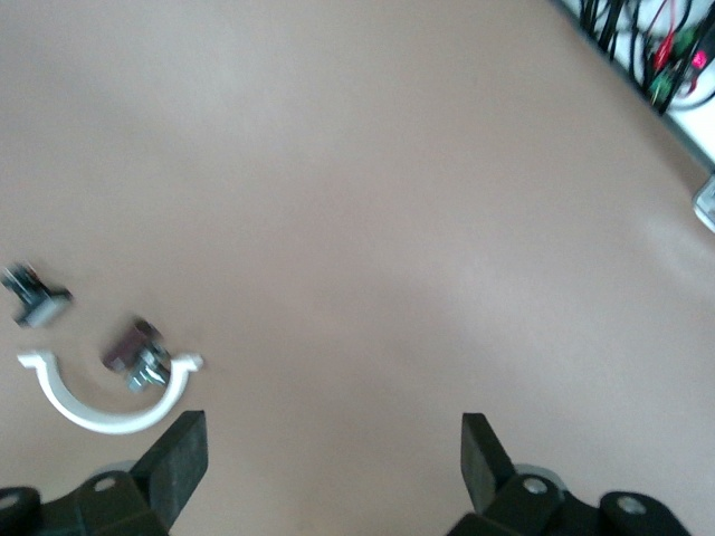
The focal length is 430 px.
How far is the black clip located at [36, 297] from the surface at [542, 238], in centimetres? 59.0 cm
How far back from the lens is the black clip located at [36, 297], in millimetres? 475 mm
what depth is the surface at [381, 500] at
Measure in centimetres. 58.1 cm
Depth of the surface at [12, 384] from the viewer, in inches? 20.2 in
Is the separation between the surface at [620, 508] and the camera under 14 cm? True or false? True
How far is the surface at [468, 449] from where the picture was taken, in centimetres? 13.9 cm
